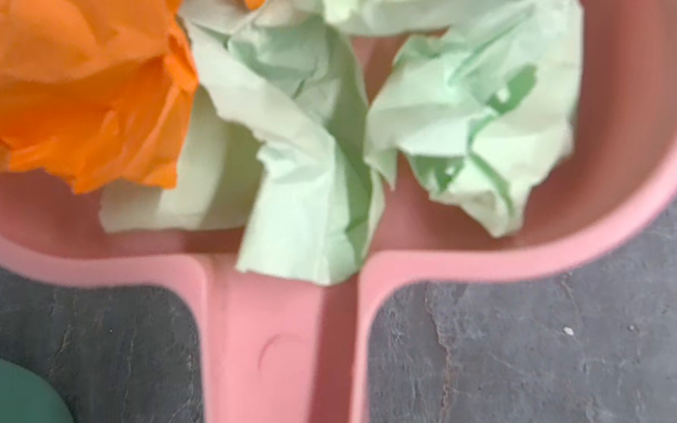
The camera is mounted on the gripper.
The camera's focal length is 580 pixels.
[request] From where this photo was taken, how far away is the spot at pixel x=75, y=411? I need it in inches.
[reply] Approximately 11.5 inches.
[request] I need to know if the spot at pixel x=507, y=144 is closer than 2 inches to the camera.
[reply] Nope.
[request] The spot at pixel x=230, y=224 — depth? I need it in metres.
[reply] Approximately 0.100 metres.
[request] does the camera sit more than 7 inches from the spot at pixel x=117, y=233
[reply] Nope.
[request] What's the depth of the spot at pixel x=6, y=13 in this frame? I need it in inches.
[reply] Approximately 3.2 inches.
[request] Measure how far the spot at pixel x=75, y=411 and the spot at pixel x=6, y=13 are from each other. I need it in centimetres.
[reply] Approximately 26.1 centimetres.
